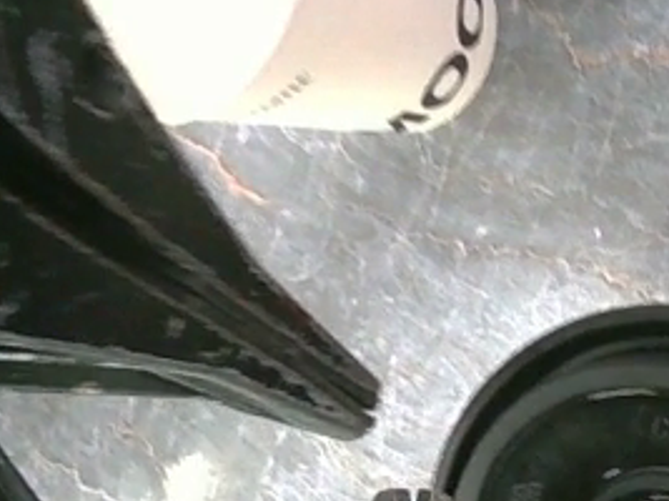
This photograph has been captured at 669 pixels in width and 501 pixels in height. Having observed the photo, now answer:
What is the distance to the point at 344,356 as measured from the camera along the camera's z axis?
0.537ft

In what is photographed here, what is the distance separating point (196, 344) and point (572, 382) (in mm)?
64

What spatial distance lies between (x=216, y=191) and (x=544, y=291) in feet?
0.471

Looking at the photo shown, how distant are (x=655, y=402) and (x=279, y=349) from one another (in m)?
0.061

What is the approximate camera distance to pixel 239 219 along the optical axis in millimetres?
381

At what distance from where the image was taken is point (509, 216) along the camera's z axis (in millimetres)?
311

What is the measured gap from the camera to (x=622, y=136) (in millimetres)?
290

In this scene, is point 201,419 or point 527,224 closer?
point 527,224

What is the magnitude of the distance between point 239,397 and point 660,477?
6.9 cm

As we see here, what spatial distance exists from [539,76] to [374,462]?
14.0 centimetres

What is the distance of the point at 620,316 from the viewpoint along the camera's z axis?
0.538ft

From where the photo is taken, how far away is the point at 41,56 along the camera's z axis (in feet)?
0.374

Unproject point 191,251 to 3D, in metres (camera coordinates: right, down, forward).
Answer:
(-0.019, 0.000, 0.137)

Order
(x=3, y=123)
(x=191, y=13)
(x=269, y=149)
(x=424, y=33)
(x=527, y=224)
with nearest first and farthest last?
(x=3, y=123)
(x=191, y=13)
(x=424, y=33)
(x=527, y=224)
(x=269, y=149)

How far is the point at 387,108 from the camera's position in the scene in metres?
0.291

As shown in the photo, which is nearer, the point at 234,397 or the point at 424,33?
the point at 234,397

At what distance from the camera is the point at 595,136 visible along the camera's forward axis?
0.295m

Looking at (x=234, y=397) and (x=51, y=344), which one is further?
(x=234, y=397)

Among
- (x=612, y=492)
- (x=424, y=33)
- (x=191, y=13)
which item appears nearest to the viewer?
(x=612, y=492)

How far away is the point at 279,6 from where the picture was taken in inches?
8.93

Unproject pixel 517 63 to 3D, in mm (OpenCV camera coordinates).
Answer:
(58, -58, 312)

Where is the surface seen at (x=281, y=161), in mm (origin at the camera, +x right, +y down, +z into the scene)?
(-18, -32, 369)

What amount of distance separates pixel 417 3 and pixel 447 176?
7.1cm
